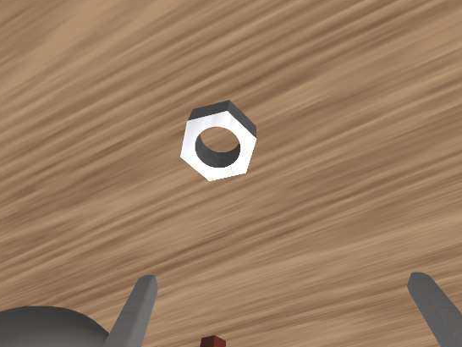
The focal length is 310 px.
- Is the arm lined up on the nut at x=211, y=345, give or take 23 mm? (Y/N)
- N
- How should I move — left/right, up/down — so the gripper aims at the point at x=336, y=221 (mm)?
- Translate 17 mm right and 9 mm up.
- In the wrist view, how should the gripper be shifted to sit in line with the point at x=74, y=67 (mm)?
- 50 mm left and 54 mm up.
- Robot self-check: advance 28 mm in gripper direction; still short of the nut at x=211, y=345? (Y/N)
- N
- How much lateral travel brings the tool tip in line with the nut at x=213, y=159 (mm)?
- Looks like 18 mm left.
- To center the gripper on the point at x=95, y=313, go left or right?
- Left, I think.
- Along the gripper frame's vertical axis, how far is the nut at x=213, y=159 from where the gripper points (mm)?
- Estimate: 32 mm up.
